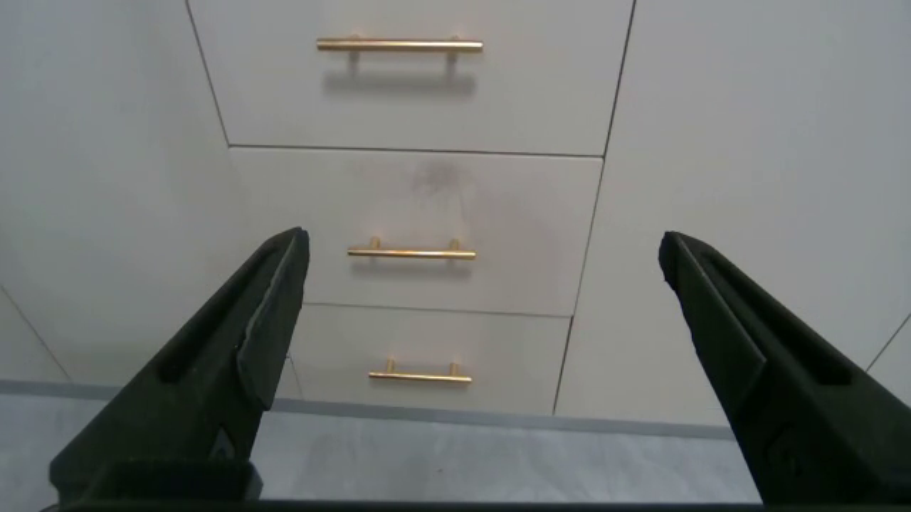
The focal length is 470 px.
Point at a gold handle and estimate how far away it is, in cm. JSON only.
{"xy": [390, 374], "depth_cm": 71.5}
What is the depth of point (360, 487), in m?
0.718
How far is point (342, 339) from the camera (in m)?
0.690
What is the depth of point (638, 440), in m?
0.751
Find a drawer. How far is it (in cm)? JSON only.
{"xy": [517, 98], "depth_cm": 44.6}
